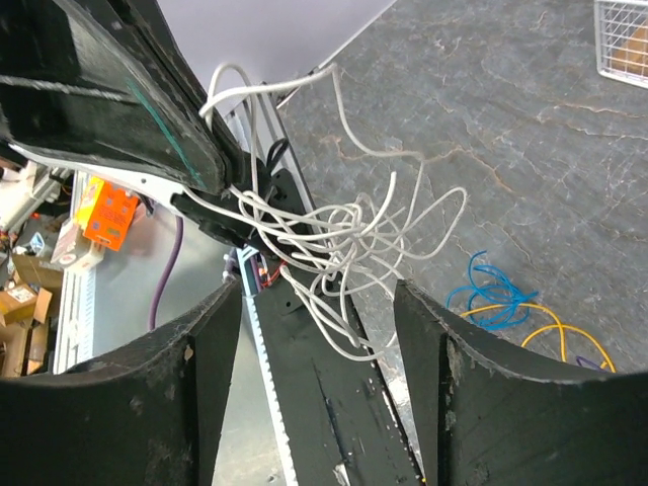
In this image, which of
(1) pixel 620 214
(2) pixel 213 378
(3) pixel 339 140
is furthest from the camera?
(3) pixel 339 140

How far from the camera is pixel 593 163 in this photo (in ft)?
1.053

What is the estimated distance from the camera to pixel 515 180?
0.354m

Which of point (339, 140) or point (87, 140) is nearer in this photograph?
point (87, 140)

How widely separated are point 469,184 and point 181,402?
13.82 inches

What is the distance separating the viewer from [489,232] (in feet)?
1.150

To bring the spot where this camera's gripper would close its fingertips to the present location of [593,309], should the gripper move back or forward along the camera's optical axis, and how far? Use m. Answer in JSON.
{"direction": "forward", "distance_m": 0.136}

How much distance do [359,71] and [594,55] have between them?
0.892 ft

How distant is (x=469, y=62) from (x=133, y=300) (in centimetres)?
58.9

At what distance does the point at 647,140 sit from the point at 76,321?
2.763ft

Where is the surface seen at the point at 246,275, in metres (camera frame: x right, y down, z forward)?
(-0.098, 0.042, 0.512)

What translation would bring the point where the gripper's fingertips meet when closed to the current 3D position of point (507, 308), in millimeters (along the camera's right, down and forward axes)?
(152, 34, 169)

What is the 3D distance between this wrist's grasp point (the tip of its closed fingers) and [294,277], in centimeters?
30.5

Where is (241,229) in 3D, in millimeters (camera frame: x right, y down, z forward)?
(-77, -14, 380)

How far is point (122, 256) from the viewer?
28.07 inches

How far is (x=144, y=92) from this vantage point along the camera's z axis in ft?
0.372

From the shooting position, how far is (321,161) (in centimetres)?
51.0

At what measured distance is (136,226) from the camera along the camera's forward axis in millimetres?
726

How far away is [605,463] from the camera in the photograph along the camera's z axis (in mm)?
46

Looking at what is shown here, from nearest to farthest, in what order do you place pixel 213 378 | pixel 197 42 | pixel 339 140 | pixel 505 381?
pixel 505 381 → pixel 213 378 → pixel 339 140 → pixel 197 42

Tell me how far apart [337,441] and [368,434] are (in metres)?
0.031

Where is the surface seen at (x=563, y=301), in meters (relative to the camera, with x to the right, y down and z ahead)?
(0.183, 0.044, 0.298)

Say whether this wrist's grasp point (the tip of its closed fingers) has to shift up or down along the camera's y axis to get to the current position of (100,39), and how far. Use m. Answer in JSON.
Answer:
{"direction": "up", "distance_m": 0.074}

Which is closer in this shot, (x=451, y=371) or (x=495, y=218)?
(x=451, y=371)

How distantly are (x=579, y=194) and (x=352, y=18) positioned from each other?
0.459 m

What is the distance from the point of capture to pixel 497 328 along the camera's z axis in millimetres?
317

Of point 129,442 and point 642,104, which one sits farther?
point 642,104
